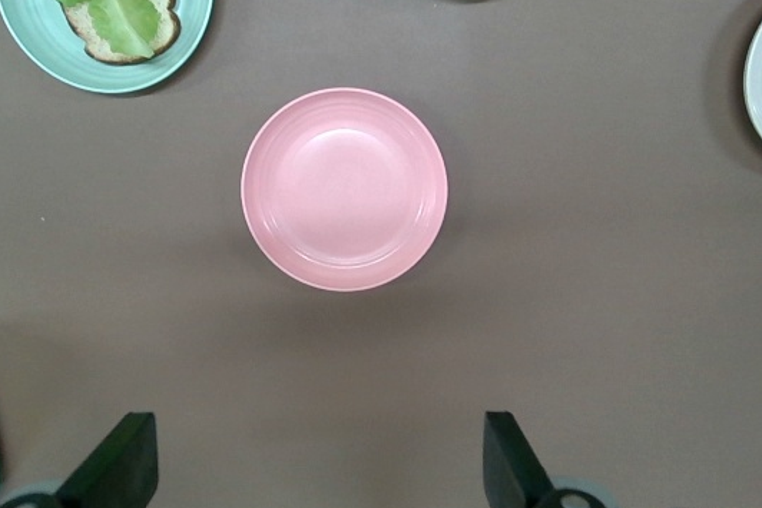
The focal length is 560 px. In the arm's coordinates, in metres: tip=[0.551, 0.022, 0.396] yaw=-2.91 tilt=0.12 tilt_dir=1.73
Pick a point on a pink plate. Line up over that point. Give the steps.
Pink plate: pixel (344, 181)
Spot straight below the gripper: (349, 193)
Gap right in the image: about -0.005 m
Gap up in the image: about 0.013 m
Image right, in the arm's axes = (cos(yaw), sin(yaw)) = (cos(-2.91), sin(-2.91)) = (-0.973, -0.230)
Image up, in the arm's axes = (-sin(yaw), cos(yaw)) = (0.230, -0.973)
Move = gap right * image right + gap up * image up = -0.005 * (-0.973, -0.230) + 0.013 * (0.230, -0.973) = (0.008, -0.011) m
New position = tip + move = (0.551, 0.022) + (0.008, -0.011) = (0.559, 0.011) m
Length of the move = sqrt(0.008^2 + (-0.011)^2) = 0.014 m
Lined up before moving (within 0.02 m)? 0.014 < 0.02, so yes
